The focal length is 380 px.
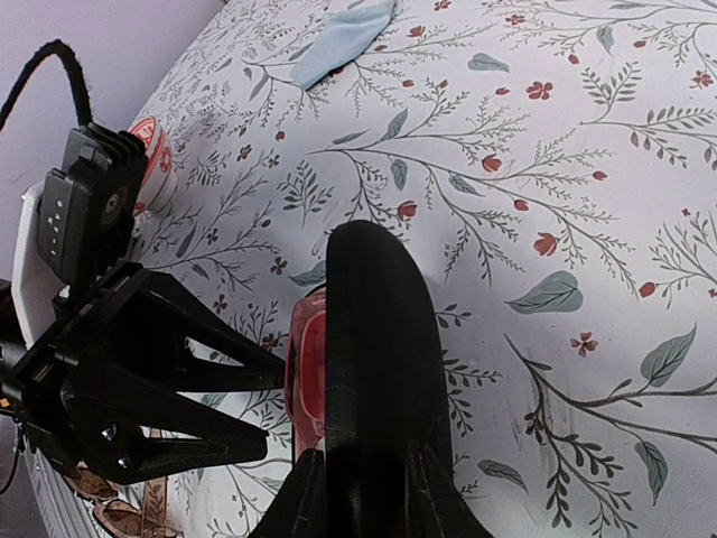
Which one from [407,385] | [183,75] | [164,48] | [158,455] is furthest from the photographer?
[164,48]

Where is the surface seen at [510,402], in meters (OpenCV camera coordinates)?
(0.063, 0.057, 0.146)

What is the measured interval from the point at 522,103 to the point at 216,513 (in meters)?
0.31

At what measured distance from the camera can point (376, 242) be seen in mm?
123

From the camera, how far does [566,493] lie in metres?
0.12

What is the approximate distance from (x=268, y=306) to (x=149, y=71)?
627mm

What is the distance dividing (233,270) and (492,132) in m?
0.19

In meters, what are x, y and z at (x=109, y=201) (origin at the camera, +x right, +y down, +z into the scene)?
(-0.084, -0.022, 0.108)

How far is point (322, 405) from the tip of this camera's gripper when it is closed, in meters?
0.06

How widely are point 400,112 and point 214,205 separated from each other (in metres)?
0.17

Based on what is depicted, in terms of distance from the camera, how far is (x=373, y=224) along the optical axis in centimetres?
12.9

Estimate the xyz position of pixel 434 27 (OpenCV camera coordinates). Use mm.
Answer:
(58, -189, 258)

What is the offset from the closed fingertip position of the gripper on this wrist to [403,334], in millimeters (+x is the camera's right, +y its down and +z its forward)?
(12, -32, 19)

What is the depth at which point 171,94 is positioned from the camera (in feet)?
1.58

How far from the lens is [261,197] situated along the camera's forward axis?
27.1 centimetres

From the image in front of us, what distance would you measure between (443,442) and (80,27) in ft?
2.51

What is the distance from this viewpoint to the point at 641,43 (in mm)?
168

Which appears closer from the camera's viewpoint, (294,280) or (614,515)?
(614,515)

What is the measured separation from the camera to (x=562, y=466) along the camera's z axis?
125mm

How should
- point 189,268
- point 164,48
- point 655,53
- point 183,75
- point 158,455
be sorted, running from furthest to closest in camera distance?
point 164,48 → point 183,75 → point 189,268 → point 655,53 → point 158,455

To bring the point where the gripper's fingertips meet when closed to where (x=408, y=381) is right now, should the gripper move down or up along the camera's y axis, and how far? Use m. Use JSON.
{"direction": "up", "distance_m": 0.020}

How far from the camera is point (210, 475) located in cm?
20.4

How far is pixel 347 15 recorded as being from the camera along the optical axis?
0.30 metres

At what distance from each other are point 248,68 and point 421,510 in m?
0.44

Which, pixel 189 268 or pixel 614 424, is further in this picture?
pixel 189 268

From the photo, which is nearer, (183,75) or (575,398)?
(575,398)

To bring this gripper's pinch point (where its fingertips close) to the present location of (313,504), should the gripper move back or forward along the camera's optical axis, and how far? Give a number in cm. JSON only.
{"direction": "back", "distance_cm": 2.7}
